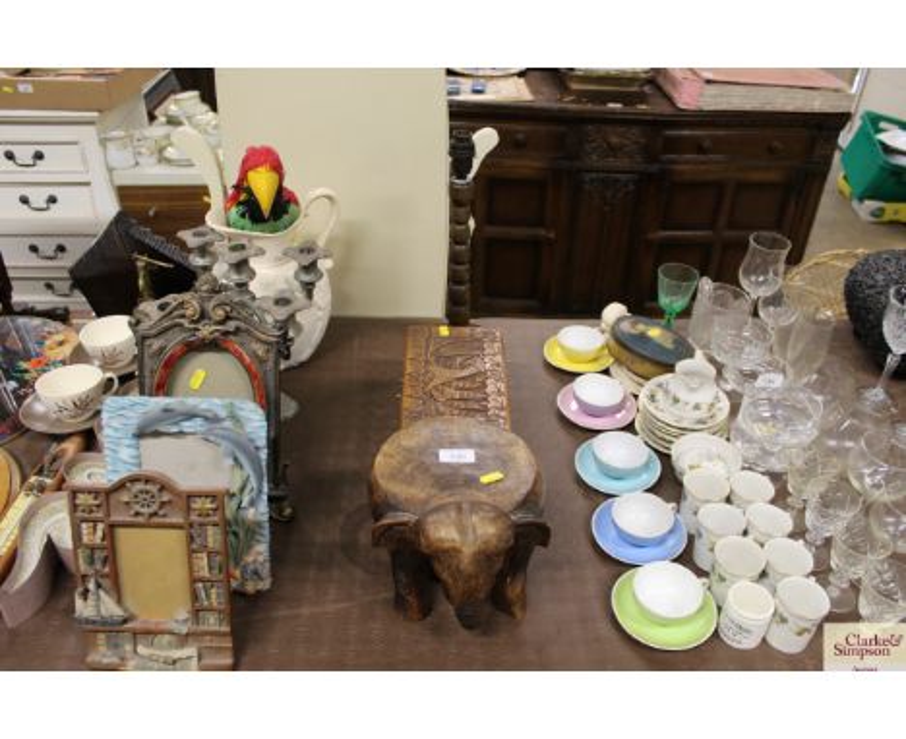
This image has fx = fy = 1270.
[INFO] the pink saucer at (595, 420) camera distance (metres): 2.10
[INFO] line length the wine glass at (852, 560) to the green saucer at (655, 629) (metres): 0.30
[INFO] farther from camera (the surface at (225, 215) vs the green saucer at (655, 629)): surface at (225, 215)
